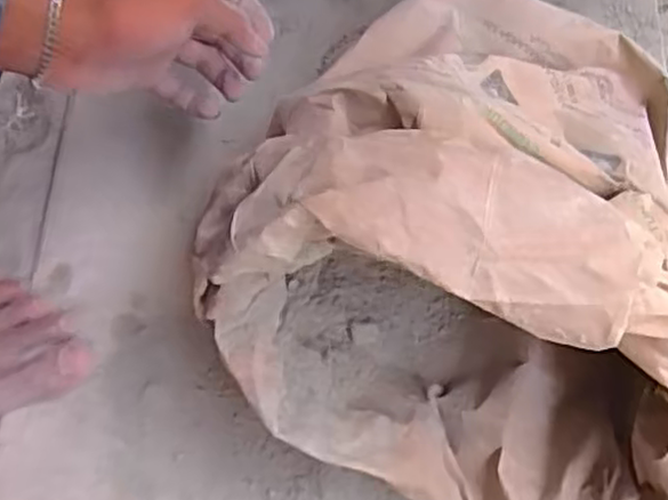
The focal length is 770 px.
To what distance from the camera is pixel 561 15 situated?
1.654 ft

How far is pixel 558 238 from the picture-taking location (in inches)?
13.28

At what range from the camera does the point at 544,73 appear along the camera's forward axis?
490 millimetres

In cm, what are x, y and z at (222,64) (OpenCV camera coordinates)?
(-7.3, -12.5, 50.9)

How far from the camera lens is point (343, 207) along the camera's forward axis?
0.34 metres

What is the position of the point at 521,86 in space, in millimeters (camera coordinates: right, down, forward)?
(124, -108, 482)

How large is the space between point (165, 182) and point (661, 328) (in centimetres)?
38.9

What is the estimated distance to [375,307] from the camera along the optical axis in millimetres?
531

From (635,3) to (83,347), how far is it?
1.665ft

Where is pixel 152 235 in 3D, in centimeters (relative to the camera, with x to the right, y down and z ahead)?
(-13.2, -1.5, 60.2)

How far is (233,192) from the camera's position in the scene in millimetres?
408

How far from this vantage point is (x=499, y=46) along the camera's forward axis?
505 mm

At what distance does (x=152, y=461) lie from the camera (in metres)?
0.55

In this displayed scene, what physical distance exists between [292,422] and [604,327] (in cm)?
20.3

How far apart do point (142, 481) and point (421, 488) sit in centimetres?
18.6

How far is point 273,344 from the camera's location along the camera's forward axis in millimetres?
467

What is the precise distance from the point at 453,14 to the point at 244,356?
0.26m
